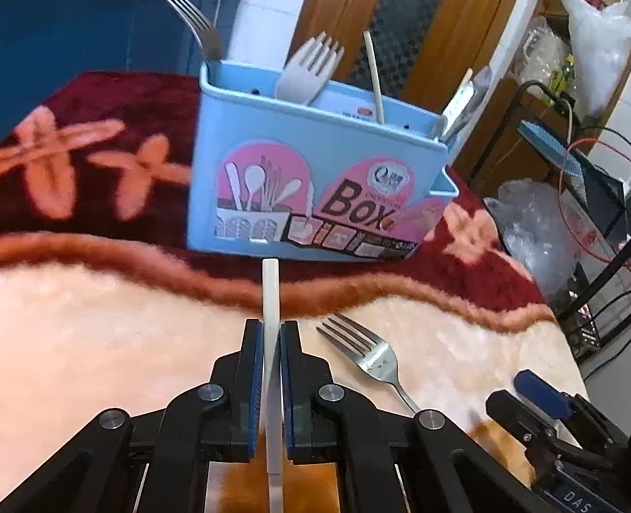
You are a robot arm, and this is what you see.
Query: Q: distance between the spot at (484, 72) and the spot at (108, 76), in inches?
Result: 17.3 inches
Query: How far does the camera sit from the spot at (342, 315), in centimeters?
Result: 19.7 centimeters
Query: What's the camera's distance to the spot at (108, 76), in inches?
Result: 12.5 inches
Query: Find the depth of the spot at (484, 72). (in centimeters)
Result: 20.0 centimeters
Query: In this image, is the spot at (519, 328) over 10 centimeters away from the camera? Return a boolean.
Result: true
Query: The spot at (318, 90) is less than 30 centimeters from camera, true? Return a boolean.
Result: true
